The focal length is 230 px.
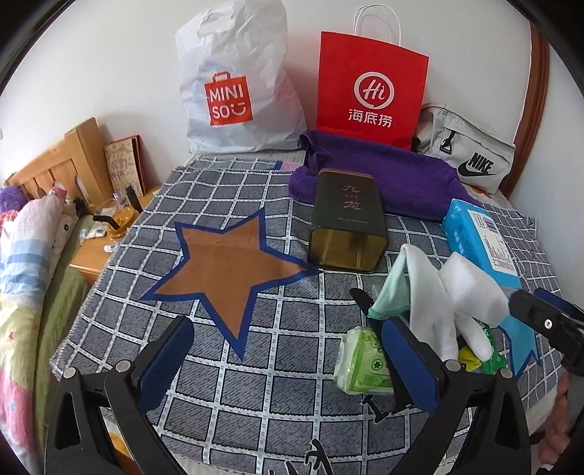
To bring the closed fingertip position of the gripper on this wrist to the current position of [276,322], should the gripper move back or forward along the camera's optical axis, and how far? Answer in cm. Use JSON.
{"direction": "forward", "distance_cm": 7.6}

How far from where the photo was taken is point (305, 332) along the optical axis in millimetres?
201

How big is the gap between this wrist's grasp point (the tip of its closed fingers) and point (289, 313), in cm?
8.7

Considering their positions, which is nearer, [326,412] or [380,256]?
[326,412]

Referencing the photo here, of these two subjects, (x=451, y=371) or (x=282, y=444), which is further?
(x=282, y=444)

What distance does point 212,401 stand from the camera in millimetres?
155

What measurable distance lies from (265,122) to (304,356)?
382 mm

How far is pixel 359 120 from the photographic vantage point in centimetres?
39.9

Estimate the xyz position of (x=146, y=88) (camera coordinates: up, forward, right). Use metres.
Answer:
(0.485, 0.420, -0.414)

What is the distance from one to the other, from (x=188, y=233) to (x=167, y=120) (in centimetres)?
49.5

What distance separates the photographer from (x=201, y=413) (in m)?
0.146

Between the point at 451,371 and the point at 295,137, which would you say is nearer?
the point at 451,371

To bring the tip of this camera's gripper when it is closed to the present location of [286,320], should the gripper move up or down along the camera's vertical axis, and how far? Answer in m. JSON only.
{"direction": "down", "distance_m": 0.029}

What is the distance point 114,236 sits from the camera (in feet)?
1.128

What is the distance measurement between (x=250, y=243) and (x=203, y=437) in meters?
0.218

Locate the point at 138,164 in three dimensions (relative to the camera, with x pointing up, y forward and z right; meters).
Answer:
(0.298, 0.582, -0.500)

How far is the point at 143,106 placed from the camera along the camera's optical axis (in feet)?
1.527

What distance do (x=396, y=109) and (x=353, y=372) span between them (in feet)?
1.585

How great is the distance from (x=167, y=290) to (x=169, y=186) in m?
0.223

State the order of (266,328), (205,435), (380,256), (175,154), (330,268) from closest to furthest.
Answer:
(205,435) → (266,328) → (380,256) → (330,268) → (175,154)

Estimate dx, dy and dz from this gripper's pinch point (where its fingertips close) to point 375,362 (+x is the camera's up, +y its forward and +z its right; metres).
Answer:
(-0.050, 0.022, 0.068)

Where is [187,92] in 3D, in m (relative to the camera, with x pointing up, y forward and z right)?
(0.321, 0.326, -0.200)

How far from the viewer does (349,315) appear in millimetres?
215

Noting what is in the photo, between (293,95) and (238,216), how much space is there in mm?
282

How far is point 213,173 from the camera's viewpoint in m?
0.371

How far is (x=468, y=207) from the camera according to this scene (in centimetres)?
25.7

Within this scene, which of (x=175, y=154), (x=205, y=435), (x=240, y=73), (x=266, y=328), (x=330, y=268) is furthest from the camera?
(x=175, y=154)
